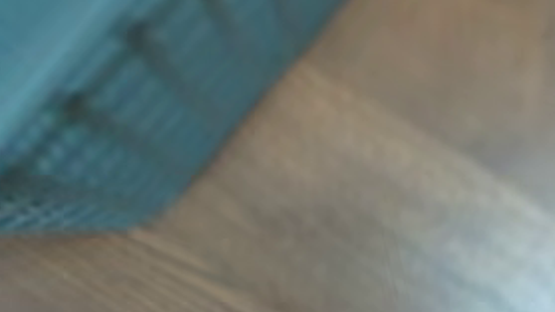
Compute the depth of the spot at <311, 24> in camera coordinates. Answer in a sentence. Measured from the camera, the spot at <311, 24> is 457 millimetres away.
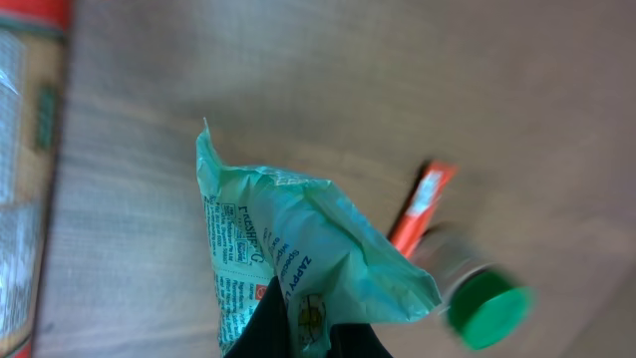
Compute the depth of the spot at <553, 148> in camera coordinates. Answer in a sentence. Measured from the camera, the spot at <553, 148> is 315 millimetres away.
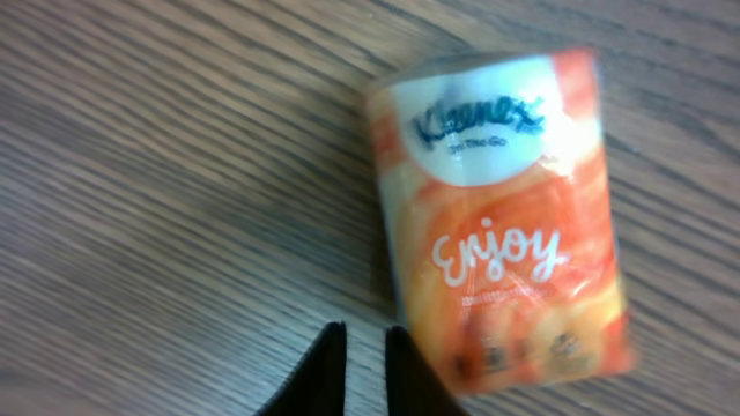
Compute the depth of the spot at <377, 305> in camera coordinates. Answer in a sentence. Measured from the camera, the spot at <377, 305> is 114 millimetres away.
